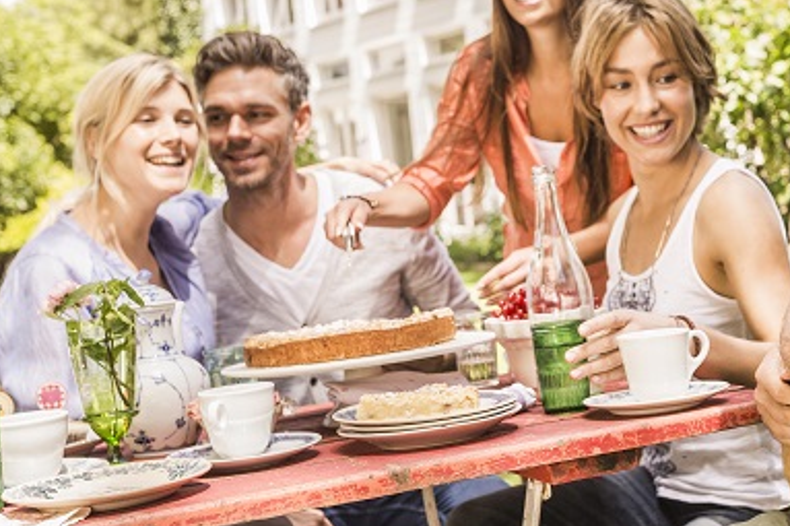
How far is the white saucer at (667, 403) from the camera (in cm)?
213.3
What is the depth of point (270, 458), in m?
2.096
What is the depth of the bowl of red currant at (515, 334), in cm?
256.1
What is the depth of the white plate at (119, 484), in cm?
190.3
